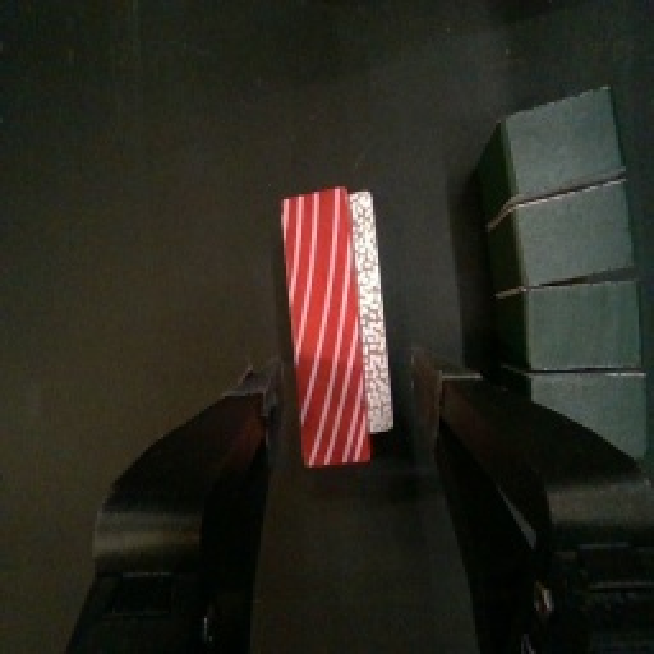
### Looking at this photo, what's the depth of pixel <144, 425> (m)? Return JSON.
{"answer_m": 0.184}

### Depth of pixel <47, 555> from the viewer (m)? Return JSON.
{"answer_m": 0.187}

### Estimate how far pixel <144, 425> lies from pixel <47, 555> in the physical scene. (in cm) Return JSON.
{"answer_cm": 6.7}

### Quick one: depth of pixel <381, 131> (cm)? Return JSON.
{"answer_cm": 17.6}

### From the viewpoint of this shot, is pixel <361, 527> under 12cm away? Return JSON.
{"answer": false}

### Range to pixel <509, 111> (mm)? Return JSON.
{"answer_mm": 169}

